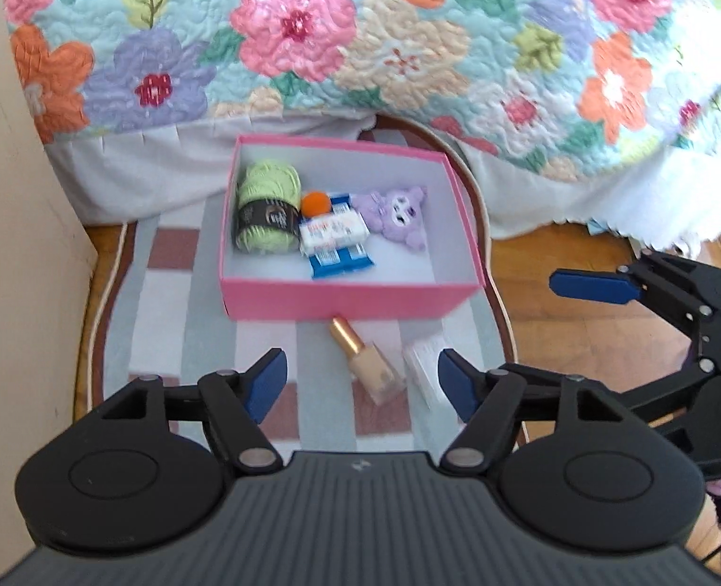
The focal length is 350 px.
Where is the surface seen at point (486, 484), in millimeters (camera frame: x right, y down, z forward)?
(22, 34, 53)

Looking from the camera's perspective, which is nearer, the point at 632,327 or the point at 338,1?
the point at 338,1

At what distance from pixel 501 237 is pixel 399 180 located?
221 mm

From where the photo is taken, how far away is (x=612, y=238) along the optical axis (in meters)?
0.720

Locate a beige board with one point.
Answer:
(20, 265)

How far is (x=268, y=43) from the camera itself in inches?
13.48

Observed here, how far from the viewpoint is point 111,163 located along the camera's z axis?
341 millimetres

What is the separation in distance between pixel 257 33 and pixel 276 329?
366mm

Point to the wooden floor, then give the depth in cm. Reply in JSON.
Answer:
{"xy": [568, 321], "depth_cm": 54.9}

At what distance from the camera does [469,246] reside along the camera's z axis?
0.409m

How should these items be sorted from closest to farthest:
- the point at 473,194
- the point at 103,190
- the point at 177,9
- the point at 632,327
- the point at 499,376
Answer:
the point at 499,376, the point at 177,9, the point at 103,190, the point at 473,194, the point at 632,327

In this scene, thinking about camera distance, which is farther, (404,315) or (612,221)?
(612,221)

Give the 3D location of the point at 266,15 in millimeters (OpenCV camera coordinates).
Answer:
(-112, -326, 310)

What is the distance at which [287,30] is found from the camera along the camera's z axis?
0.328 m

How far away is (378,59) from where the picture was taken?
0.339 metres

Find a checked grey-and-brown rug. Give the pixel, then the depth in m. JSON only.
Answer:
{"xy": [166, 312], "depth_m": 0.381}

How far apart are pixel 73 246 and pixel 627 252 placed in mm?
1106

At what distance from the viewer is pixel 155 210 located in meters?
0.423

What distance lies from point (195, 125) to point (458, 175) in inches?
14.85

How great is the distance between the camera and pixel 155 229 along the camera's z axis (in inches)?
16.74
